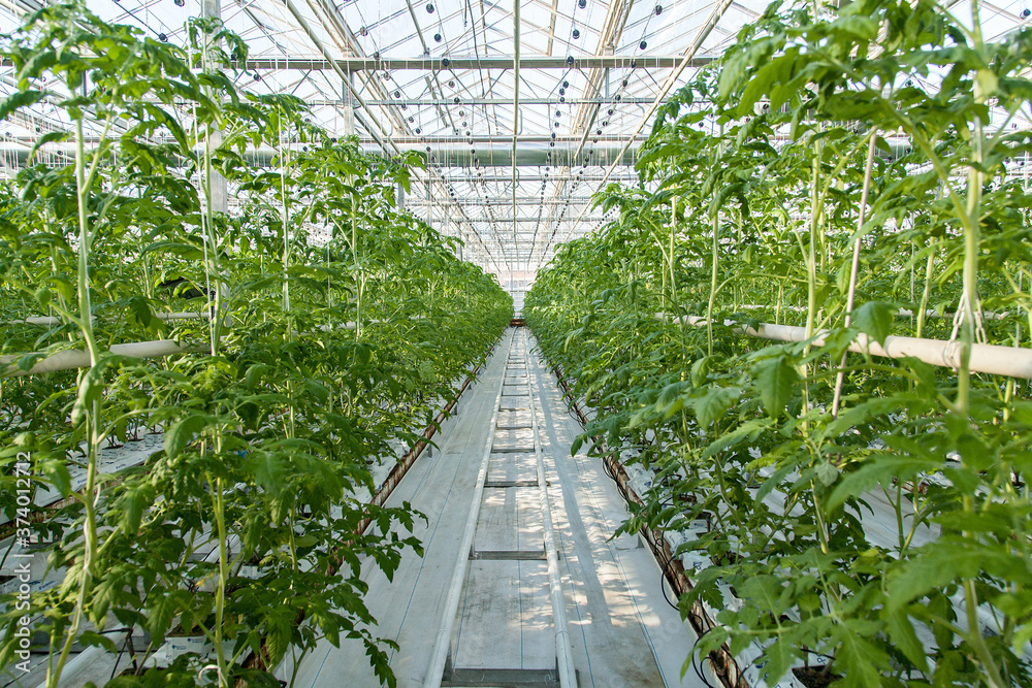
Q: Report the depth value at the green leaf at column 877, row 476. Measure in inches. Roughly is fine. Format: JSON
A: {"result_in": 48}
